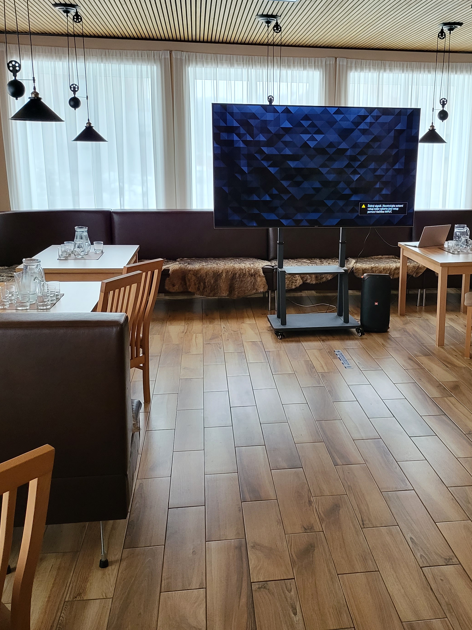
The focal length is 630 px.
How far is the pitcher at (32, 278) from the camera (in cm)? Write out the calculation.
Endpoints: (25, 258), (29, 304)
Real size ~ 28.8 cm
Size in pixels = sqrt((29 - 25)**2 + (304 - 258)**2) = 46 px
Depth = focal length * real size / size in pixels = 630 * 28.8 / 46 = 394.4 cm
